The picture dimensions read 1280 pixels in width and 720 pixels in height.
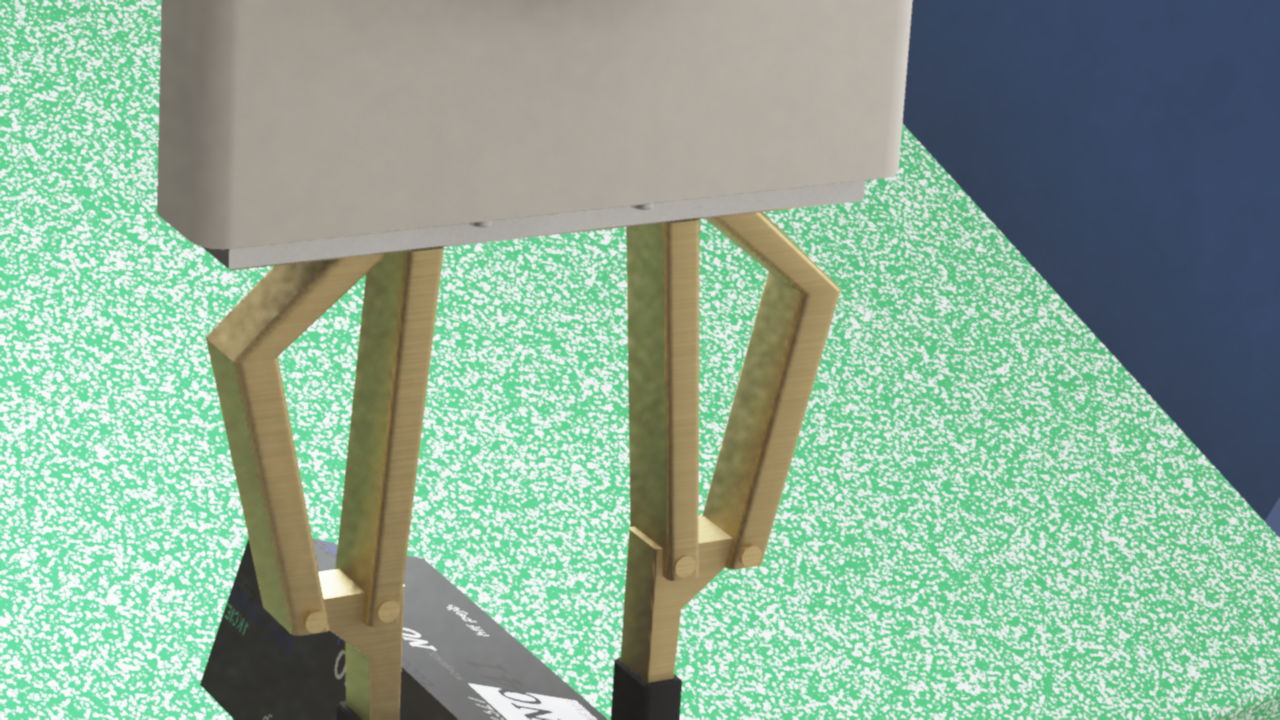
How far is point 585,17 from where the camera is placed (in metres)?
0.819

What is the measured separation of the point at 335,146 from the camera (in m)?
0.804

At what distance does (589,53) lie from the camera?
0.822 metres

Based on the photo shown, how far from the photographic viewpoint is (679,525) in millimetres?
873

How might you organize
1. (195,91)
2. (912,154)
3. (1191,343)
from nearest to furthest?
(195,91), (912,154), (1191,343)

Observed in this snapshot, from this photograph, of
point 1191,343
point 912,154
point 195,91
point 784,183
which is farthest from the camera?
point 1191,343

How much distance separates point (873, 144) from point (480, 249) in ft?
2.011

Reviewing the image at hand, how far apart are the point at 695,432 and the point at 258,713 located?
5.03 inches

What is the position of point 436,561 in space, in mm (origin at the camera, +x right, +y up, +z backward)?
(-62, -61, -1344)

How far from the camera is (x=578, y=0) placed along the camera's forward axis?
0.817m

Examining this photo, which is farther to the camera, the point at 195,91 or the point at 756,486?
the point at 756,486

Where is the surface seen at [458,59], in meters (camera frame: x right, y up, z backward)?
(-0.033, 0.055, -0.809)

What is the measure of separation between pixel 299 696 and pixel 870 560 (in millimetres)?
516

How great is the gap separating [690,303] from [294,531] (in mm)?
89

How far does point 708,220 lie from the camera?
2.836 ft

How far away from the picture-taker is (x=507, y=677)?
2.971 feet

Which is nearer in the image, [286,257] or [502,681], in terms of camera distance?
[286,257]

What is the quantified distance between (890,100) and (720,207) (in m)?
0.039

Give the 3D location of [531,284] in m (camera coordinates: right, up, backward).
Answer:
(-0.036, 0.025, -1.459)

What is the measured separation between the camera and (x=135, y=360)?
53.68 inches

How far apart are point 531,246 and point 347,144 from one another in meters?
0.670

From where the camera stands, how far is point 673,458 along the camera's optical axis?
86.7 centimetres
